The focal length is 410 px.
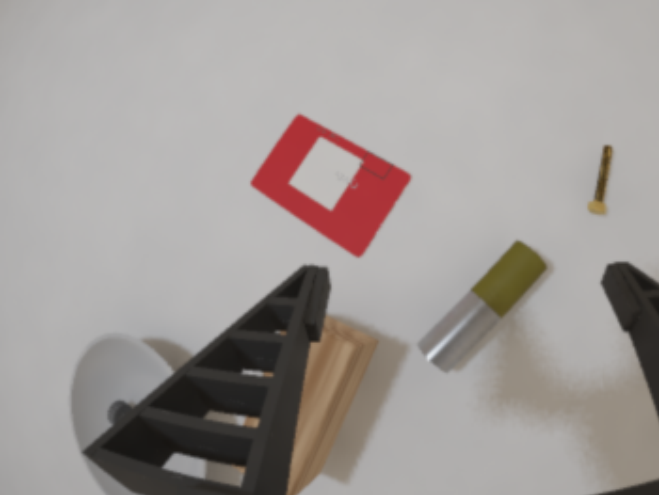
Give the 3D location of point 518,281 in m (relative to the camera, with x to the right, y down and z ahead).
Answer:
(0.084, 0.017, 0.173)

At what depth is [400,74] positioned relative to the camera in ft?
0.761

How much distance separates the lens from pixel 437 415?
7.66 inches

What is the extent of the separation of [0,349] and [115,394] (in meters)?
0.202

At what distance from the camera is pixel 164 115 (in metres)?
0.291

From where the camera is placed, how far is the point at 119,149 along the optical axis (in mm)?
303

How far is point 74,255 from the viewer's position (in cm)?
30.2

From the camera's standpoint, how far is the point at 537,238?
191 mm

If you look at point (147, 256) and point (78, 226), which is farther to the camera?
point (78, 226)

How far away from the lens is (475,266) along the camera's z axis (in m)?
0.200

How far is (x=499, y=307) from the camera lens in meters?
0.175

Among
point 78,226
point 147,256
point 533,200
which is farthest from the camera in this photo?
point 78,226

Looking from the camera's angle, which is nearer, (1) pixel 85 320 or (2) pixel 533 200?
(2) pixel 533 200

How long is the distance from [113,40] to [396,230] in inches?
13.53

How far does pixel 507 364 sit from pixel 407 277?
6.8cm

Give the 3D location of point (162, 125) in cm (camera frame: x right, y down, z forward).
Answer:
(-13.0, -8.7, 29.0)

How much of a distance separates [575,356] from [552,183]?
0.092 m
